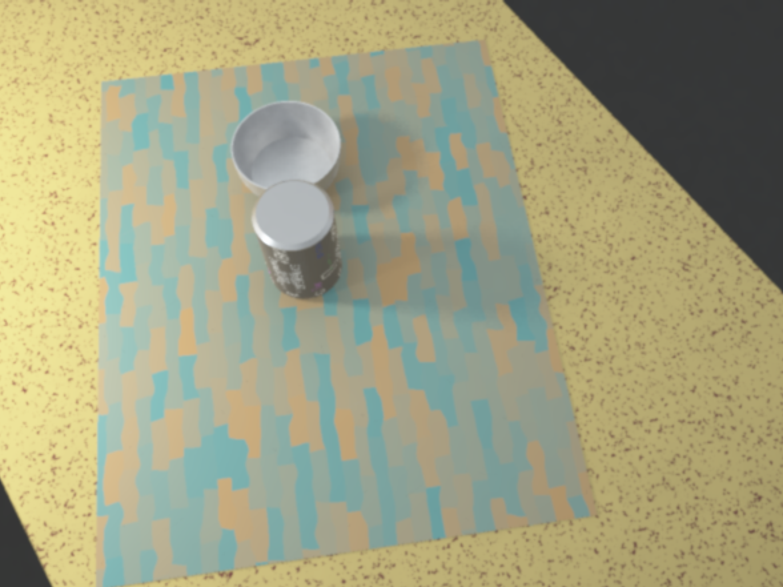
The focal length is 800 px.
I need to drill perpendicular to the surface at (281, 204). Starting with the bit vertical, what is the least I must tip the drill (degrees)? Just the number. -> 0
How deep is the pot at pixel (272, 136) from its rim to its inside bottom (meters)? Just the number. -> 0.045
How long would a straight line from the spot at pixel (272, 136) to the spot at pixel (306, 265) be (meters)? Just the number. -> 0.209
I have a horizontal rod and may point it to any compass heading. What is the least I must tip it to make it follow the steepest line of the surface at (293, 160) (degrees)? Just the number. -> 0
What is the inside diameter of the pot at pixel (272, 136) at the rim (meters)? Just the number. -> 0.109
